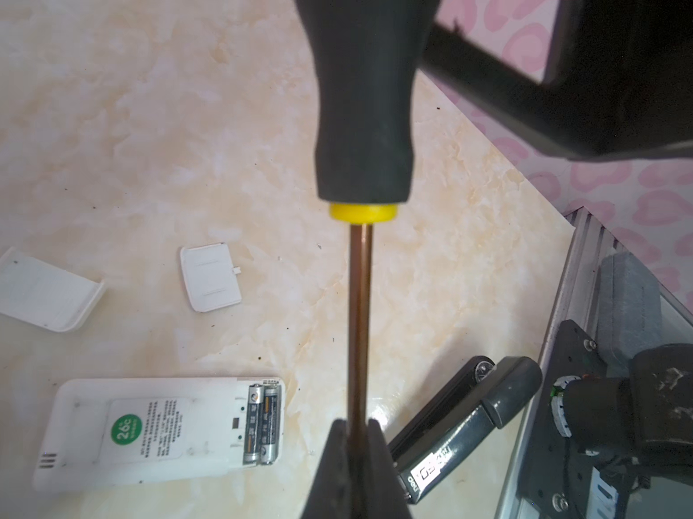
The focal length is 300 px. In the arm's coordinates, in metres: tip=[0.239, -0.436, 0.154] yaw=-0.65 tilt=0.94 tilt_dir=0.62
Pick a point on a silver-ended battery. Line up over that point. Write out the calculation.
Silver-ended battery: at (271, 389)
Going straight down, the gripper lands at: (276, 422)
Error right in the image ≈ -0.005 m
Error up in the image ≈ 0.020 m
Image right, in the arm's axes = (cos(yaw), sin(yaw)) = (cos(-0.65), sin(-0.65)) = (0.796, -0.605)
Image up, in the arm's axes = (-sin(yaw), cos(yaw)) = (0.605, 0.796)
Move = error right × image right + error up × image up = -0.005 × (0.796, -0.605) + 0.020 × (0.605, 0.796) = (0.008, 0.019) m
New position = tip + move = (0.239, -0.436) + (0.008, 0.019) = (0.247, -0.417) m
Length of the move = √(0.008² + 0.019²) = 0.021 m
Lined up before moving (within 0.02 m)? 0.021 ≥ 0.02, so no
